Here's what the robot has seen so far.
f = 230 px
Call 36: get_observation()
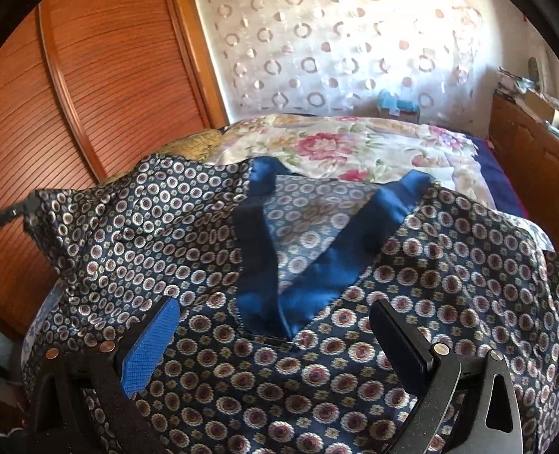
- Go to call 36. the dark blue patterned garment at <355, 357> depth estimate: 12.0 cm.
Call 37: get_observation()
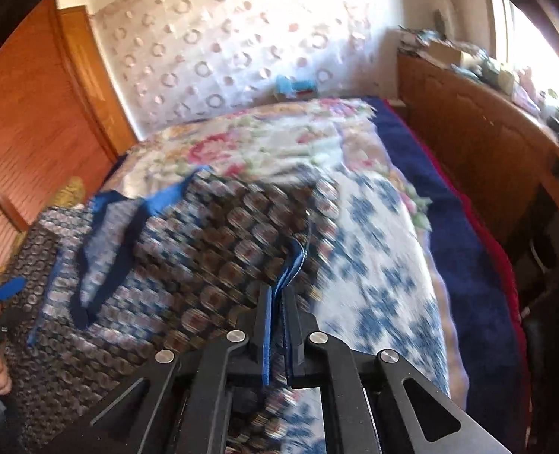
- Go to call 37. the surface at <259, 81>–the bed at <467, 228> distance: 173.1 cm.
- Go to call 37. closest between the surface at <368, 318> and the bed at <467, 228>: The surface at <368, 318>.
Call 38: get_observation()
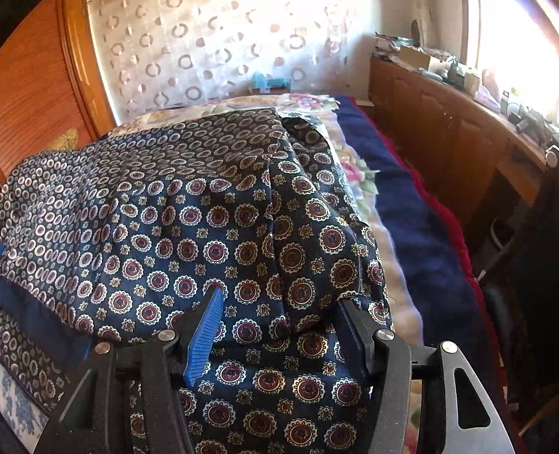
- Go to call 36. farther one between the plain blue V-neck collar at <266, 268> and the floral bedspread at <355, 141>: The floral bedspread.
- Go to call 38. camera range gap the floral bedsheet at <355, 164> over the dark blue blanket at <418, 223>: 18.6 cm.
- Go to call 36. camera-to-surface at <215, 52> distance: 157.1 cm.
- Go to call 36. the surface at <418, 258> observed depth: 15.3 cm.
